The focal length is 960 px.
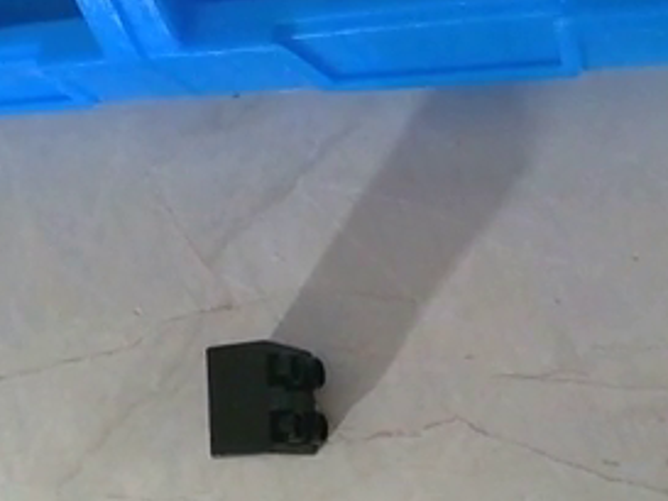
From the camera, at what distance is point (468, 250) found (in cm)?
27.9

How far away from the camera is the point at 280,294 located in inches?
11.80

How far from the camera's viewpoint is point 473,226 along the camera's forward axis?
11.01 inches

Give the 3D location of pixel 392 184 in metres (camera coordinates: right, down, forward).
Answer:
(0.017, -0.019, 0.293)

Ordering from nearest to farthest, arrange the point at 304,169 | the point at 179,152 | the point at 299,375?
the point at 299,375
the point at 304,169
the point at 179,152

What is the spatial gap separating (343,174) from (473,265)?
51 mm

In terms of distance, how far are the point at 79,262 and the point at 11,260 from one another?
1.24 inches

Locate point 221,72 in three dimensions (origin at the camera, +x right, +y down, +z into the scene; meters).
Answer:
(-0.032, -0.050, 0.272)

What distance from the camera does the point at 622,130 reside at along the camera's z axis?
0.269 m

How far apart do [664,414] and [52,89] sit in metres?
0.204

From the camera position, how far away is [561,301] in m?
0.266

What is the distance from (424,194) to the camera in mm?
288

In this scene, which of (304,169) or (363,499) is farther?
(304,169)

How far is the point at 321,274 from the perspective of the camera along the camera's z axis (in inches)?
11.63

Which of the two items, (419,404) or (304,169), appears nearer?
(419,404)

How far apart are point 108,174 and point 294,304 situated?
3.48 inches

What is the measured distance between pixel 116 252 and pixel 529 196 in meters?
0.141

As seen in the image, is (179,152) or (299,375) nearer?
(299,375)

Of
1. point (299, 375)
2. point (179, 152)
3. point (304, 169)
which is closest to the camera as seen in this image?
point (299, 375)

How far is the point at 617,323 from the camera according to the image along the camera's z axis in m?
0.258

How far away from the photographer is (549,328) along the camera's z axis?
0.870ft

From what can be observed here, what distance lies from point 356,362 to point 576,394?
0.064 metres

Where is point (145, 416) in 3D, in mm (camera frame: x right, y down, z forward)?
(-62, 55, 310)
